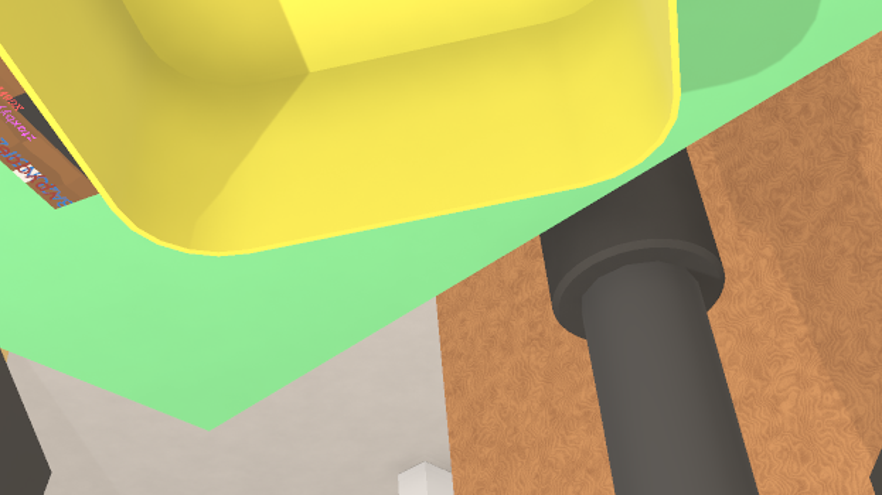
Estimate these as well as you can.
### Check whether pixel (459, 43) sits less than 65 cm away from the jaw tips.
yes

